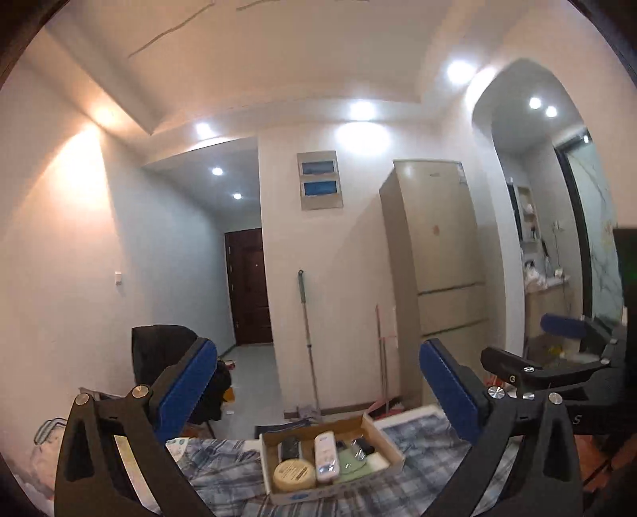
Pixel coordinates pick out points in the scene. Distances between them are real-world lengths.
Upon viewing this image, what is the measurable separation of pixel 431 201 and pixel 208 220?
3.506 m

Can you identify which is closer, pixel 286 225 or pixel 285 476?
pixel 285 476

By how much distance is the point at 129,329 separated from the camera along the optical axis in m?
1.573

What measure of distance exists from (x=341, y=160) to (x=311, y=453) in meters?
1.940

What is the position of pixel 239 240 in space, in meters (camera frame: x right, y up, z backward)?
(-1.488, 0.538, -4.449)

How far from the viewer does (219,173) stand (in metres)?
2.601

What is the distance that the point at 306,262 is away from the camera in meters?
1.797

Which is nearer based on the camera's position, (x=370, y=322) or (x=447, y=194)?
(x=447, y=194)

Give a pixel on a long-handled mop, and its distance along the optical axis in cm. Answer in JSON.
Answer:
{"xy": [307, 338], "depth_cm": 173.5}

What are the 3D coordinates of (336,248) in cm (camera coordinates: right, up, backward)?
(13.7, 14.6, -180.6)

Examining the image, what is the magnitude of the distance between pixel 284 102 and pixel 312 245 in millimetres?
1167

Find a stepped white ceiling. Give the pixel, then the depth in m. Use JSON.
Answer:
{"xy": [278, 59], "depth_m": 1.226}

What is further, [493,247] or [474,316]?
[493,247]

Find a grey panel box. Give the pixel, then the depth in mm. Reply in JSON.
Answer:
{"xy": [319, 180], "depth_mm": 1837}

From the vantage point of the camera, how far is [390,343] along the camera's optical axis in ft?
5.738

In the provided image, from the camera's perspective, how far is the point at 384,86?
5.130 ft

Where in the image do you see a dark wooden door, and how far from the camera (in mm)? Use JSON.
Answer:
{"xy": [250, 286], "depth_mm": 4377}

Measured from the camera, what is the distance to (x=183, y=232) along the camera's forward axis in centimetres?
283.3

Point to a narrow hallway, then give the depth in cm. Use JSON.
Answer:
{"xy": [247, 358], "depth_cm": 349.2}

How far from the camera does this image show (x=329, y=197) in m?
1.830

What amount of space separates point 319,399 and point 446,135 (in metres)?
2.521

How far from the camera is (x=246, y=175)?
2.797 metres
